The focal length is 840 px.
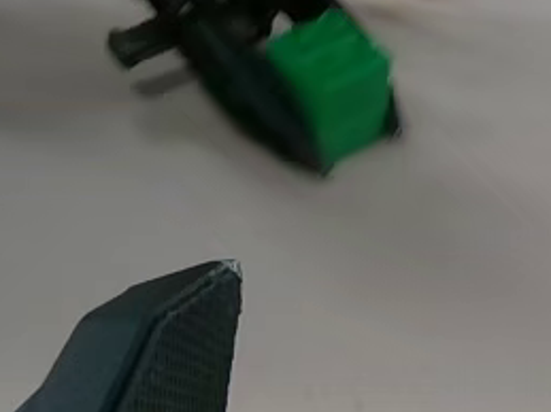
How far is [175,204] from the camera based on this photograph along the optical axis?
270mm

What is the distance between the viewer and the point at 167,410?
7.9 cm

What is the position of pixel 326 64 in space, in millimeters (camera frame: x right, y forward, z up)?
(17, 278, 46)

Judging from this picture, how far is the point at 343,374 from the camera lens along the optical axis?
0.223 meters

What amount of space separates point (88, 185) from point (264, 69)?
2.63 inches

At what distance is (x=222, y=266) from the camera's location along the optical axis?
0.320ft

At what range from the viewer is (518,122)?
304 millimetres

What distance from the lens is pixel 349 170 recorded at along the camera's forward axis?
282 mm

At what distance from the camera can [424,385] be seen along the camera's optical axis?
0.722ft

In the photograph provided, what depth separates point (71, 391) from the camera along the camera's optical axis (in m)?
0.072

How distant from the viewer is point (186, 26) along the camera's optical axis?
11.48 inches

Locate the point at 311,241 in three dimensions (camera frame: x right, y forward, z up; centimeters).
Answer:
(1.2, 25.8, -1.1)

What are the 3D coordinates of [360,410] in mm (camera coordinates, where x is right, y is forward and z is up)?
(22, 215, -52)
